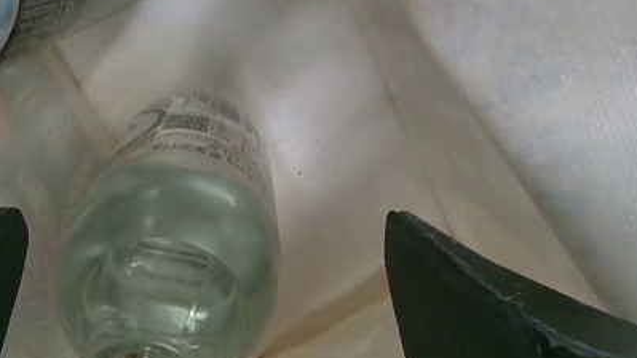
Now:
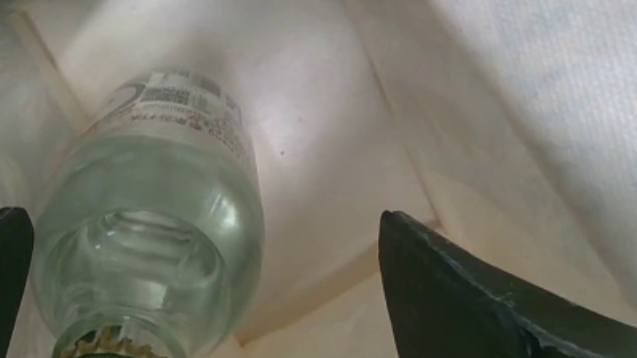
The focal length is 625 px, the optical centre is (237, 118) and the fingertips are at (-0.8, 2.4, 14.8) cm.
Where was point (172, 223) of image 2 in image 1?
[191, 249]
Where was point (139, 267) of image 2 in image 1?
[160, 294]
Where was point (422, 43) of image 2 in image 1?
[435, 71]
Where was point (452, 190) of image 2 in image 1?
[467, 211]
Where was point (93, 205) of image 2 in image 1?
[117, 233]
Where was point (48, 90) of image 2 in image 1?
[73, 113]
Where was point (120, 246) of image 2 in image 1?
[142, 273]
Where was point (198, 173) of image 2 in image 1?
[216, 200]
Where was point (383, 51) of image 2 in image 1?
[398, 75]
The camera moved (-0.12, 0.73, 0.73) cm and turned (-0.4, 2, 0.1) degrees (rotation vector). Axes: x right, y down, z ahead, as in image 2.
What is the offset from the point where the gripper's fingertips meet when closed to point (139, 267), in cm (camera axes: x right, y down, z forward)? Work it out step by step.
Match in image 1: (160, 294)
Lens distortion: small
Corrected for the turn = (160, 294) rotated by (0.4, -2, -0.1) degrees = (138, 290)
Disparity in y = 290 - 267 = 23 px
Pixels from centre = 290 - 118 = 172 px
Depth = (focal length · move down - pixels from centre · move ahead) / disparity = (625 · 0.73 - 172 · 0.73) / 23 = (456.25 - 125.56) / 23 = 330.69 / 23 = 14.4 cm
Right of the camera = (x - centre x) · depth / focal length = (139 - 237) · 14.4 / 625 = -2.3 cm
Down from the camera = (y - centre y) · depth / focal length = (267 - 118) · 14.4 / 625 = 3.4 cm
From the fingertips = (right, down, depth) - fingertips = (-2.3, 3.4, 14.4) - (-0.8, 2.4, 14.8) = (-1.5, 1.0, -0.4) cm
If I closed now, would that point be between the fingertips? yes
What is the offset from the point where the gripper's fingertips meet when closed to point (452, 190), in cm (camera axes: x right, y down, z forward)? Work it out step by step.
Match in image 1: (467, 211)
Lens distortion: small
Corrected for the turn = (467, 211) rotated by (0.4, -2, -0.1) degrees = (442, 205)
Disparity in y = 205 - 190 = 15 px
Pixels from centre = 205 - 118 = 87 px
Depth = (focal length · move down - pixels from centre · move ahead) / disparity = (625 · 0.73 - 87 · 0.73) / 15 = (456.25 - 63.51) / 15 = 392.74 / 15 = 26.2 cm
Right of the camera = (x - centre x) · depth / focal length = (452 - 237) · 26.2 / 625 = 9.0 cm
Down from the camera = (y - centre y) · depth / focal length = (190 - 118) · 26.2 / 625 = 3.0 cm
From the fingertips = (right, down, depth) - fingertips = (9.0, 3.0, 26.2) - (-0.8, 2.4, 14.8) = (9.8, 0.6, 11.4) cm
If I closed now, would that point be between the fingertips? no
